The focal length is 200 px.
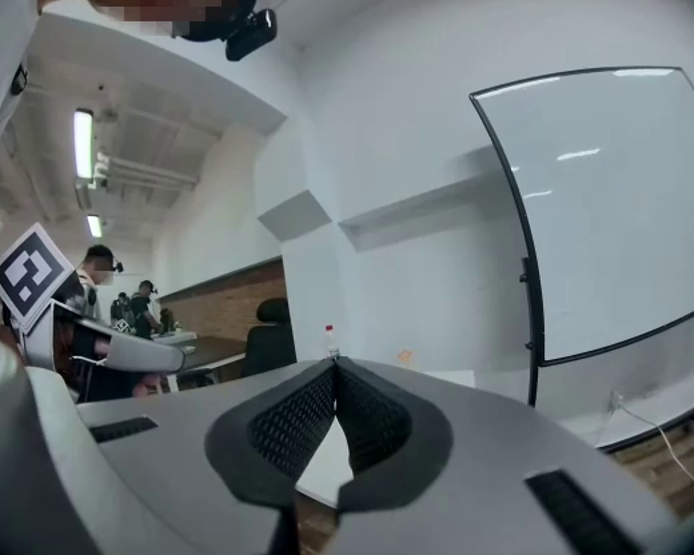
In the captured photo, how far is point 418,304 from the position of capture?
907 millimetres

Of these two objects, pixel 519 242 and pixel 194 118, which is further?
pixel 194 118

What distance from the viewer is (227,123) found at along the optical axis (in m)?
1.551

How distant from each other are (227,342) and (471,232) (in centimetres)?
208.9

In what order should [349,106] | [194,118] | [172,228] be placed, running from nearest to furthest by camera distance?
[349,106] → [194,118] → [172,228]

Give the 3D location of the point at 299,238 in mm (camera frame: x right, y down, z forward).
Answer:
(-248, -205, 1018)

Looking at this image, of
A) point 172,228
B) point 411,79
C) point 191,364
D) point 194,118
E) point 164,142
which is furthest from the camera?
point 172,228

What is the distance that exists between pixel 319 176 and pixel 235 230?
3.110 ft

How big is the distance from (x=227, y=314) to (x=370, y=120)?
1.954 meters

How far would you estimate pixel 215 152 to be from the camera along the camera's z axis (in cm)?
166.7

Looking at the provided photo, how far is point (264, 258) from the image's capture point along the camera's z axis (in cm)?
125.3

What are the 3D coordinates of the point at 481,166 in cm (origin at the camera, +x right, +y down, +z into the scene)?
(50.4, -39.7, 60.7)

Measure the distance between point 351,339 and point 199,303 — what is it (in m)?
2.169

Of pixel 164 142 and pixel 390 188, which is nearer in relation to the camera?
pixel 390 188

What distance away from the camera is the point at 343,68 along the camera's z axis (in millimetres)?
840

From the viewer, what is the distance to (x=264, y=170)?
936mm

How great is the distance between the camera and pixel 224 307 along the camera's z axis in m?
1.781

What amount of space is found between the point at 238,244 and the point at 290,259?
65.5cm

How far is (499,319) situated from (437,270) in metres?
0.341

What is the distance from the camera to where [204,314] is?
2028mm

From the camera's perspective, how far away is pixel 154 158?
1.599 metres

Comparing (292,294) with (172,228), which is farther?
(172,228)

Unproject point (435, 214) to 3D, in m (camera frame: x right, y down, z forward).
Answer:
(0.401, -0.277, 0.840)
